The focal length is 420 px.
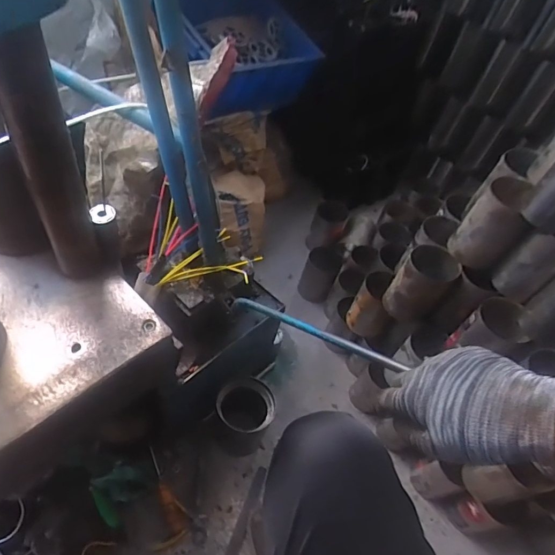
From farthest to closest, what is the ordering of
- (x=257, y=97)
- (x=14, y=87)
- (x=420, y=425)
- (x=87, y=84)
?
1. (x=257, y=97)
2. (x=87, y=84)
3. (x=14, y=87)
4. (x=420, y=425)

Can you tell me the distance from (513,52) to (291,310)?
35.05 inches

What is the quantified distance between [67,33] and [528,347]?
3.746 feet

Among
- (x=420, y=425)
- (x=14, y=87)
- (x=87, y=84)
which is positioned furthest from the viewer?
(x=87, y=84)

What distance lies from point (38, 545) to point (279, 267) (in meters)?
0.929

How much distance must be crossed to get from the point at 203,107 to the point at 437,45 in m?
0.954

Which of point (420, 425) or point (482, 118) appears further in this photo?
point (482, 118)

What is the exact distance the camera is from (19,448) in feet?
2.005

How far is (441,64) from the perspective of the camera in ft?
4.733

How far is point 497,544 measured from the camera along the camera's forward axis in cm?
86.6

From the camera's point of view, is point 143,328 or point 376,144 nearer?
point 143,328

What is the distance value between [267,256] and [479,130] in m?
0.737

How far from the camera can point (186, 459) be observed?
83.5 centimetres

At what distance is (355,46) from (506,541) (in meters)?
1.269

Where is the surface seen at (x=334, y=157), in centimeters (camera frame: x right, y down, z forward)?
(16.4, -37.0, 149.9)

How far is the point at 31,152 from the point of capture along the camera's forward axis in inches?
18.13

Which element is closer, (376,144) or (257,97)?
(257,97)

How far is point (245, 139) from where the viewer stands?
1184 mm

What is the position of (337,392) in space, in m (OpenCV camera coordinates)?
(0.140, 0.294, 1.038)

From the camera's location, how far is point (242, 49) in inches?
45.61

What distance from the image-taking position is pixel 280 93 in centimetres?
128.8

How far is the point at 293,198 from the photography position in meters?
1.577

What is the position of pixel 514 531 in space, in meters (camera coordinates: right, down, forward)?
(0.467, 0.517, 0.850)
